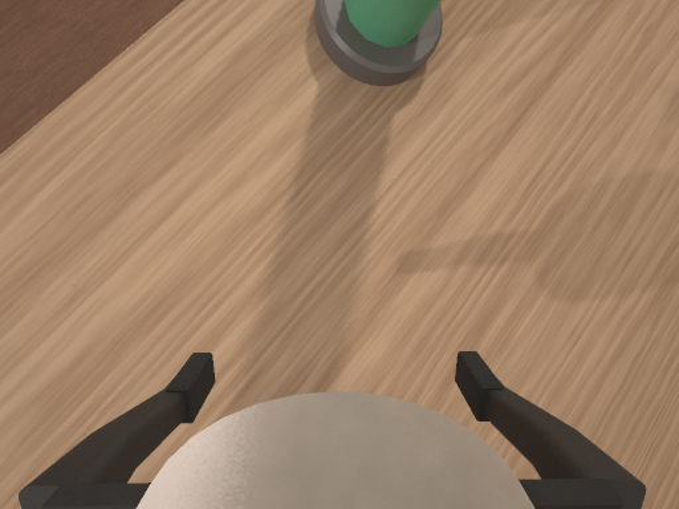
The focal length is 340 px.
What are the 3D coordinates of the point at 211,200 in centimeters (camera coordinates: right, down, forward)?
(-8.1, -3.4, 21.4)

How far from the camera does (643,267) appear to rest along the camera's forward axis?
0.984 ft

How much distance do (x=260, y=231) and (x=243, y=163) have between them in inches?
1.78

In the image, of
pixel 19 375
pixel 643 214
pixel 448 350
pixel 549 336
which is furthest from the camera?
pixel 643 214

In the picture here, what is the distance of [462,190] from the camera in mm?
258

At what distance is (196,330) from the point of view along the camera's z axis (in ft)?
0.683

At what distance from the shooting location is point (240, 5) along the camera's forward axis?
224mm

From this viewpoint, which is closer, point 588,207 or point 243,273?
point 243,273

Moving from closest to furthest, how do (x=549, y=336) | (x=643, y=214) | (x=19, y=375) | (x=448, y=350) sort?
(x=19, y=375)
(x=448, y=350)
(x=549, y=336)
(x=643, y=214)

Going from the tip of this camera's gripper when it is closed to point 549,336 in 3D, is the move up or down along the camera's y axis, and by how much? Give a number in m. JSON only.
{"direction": "down", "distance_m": 0.022}

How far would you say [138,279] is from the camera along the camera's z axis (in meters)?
0.202

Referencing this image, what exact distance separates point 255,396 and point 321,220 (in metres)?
0.122

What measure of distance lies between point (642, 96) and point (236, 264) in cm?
38.5

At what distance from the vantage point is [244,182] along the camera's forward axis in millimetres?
219

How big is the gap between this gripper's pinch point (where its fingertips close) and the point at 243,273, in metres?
0.109

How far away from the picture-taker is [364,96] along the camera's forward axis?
242 mm

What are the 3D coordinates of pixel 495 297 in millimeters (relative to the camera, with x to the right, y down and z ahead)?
(120, 33, 261)

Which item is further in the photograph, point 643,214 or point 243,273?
point 643,214

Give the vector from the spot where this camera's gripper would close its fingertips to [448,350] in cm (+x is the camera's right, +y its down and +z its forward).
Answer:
(8.2, 2.7, 11.8)

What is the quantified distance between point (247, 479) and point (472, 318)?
0.241m

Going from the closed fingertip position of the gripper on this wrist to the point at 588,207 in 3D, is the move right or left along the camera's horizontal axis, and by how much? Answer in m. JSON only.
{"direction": "right", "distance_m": 0.213}

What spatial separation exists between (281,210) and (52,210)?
5.09 inches

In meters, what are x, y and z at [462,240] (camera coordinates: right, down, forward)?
(0.093, -0.011, 0.256)

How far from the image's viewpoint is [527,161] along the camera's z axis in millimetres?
274

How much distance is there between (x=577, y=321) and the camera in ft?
0.917

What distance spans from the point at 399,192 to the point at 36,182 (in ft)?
0.728
